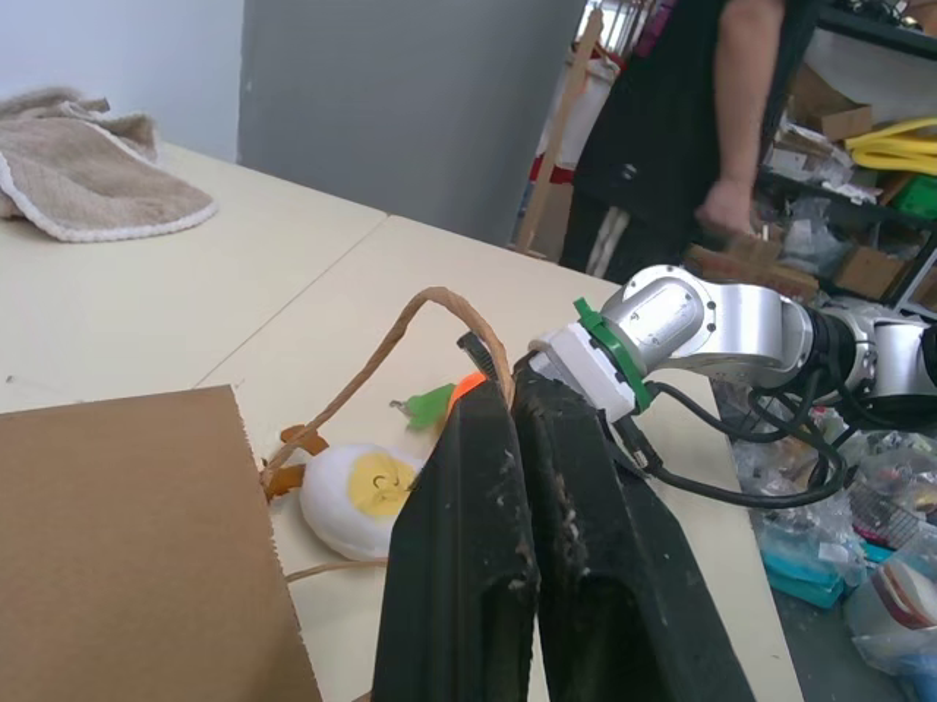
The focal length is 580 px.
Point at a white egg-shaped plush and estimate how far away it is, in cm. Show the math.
Position in the image: (356, 486)
Edge pixels: (331, 548), (372, 444)
Size in the image = sqrt((372 - 331)^2 + (548 - 444)^2) = 112 px
Real size: about 5.4 cm
Depth = focal length * real size / size in the image = 580 * 5.4 / 112 = 28.0 cm
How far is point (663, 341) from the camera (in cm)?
31.3
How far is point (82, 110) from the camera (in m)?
0.604
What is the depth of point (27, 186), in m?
0.475
